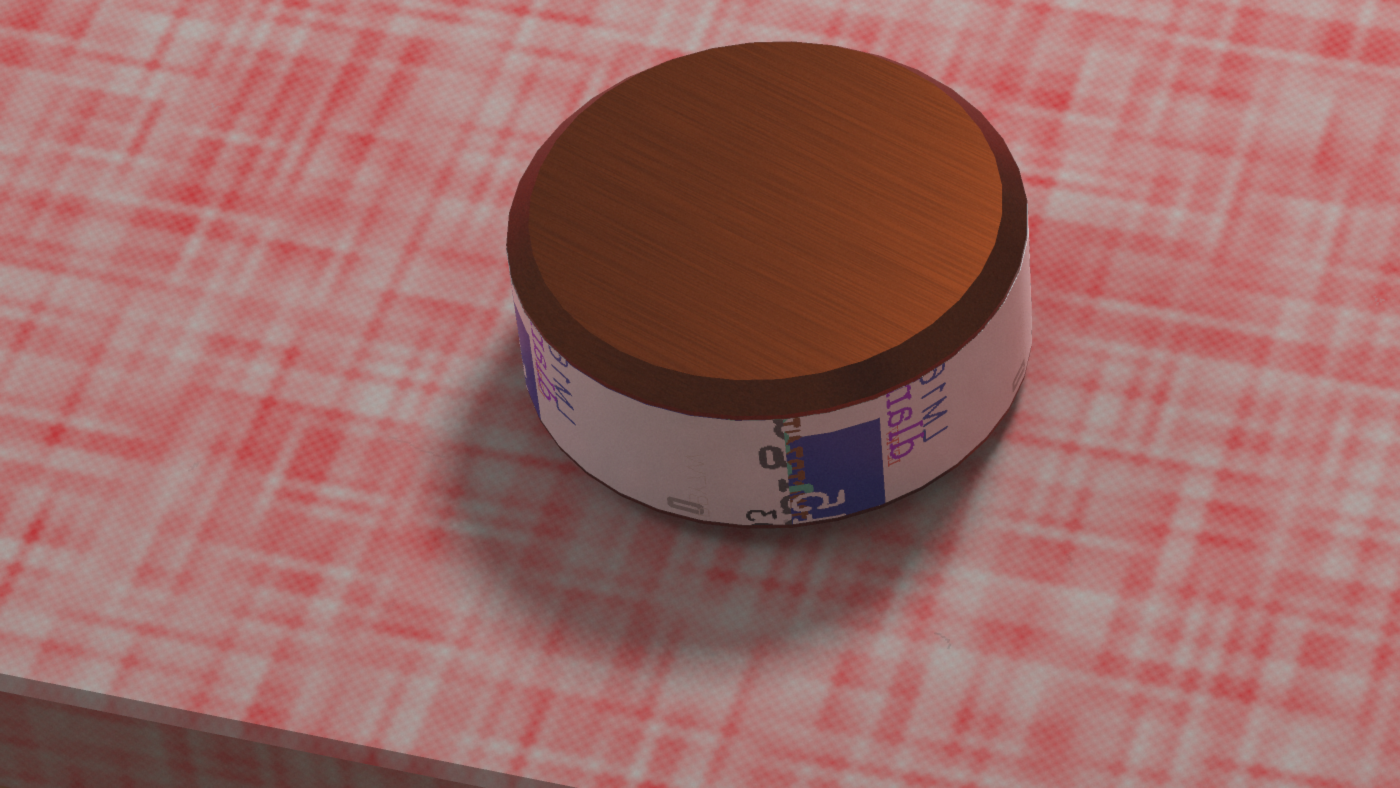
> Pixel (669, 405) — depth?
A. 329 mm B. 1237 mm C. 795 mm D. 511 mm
C.
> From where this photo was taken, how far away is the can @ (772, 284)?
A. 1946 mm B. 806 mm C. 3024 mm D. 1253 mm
B.
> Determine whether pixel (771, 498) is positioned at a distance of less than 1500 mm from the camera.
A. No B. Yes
B.
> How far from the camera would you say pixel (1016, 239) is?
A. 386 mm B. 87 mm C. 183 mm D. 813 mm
D.
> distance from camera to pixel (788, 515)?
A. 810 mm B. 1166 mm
A.
